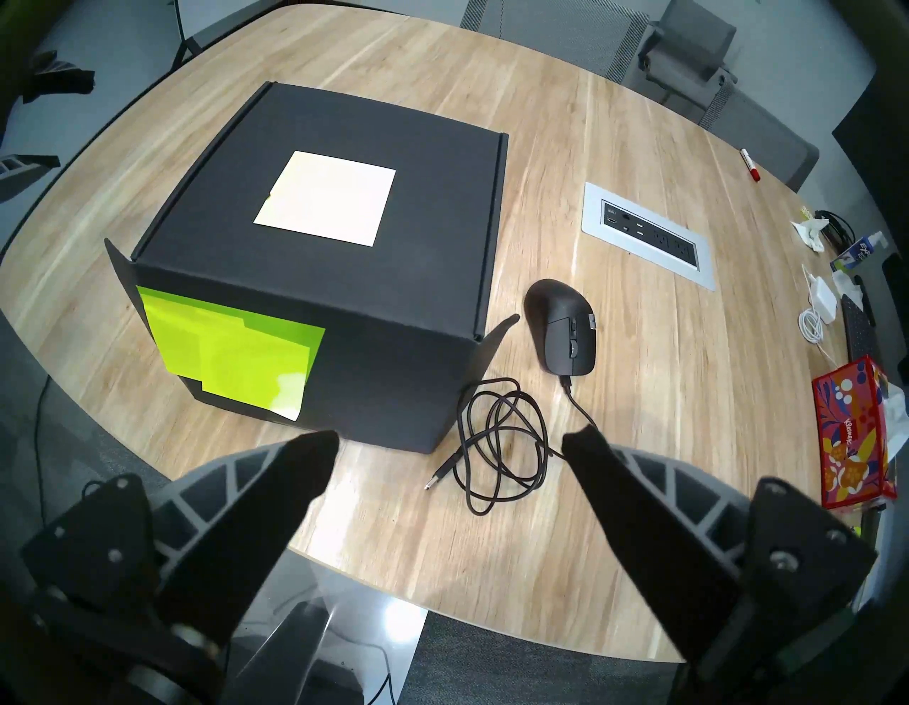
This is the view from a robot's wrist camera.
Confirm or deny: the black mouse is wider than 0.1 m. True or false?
false
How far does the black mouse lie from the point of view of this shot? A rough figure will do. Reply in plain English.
About 0.36 m.
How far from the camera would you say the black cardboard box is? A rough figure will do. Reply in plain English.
0.20 m.
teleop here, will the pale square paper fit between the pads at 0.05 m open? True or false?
false
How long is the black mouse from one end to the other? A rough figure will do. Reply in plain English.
0.12 m or so.
